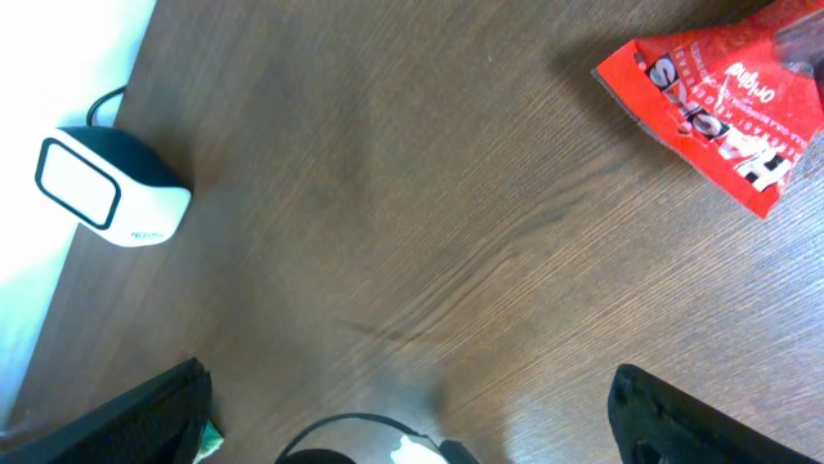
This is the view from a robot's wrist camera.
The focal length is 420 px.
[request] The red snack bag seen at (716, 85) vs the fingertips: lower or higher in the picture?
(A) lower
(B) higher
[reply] B
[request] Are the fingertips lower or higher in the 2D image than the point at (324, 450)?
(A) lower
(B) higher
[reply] B
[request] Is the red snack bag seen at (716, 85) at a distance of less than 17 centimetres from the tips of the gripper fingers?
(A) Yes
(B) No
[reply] B
